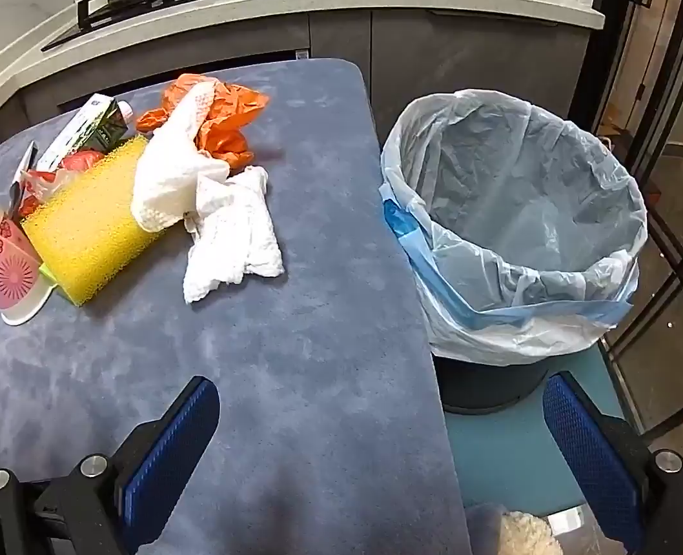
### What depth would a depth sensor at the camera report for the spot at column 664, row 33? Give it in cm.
53.1 cm

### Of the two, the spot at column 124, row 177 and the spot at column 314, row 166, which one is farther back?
The spot at column 314, row 166

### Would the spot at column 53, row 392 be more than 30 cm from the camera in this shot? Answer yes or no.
No

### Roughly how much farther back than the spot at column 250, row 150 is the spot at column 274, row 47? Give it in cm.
32.8 cm

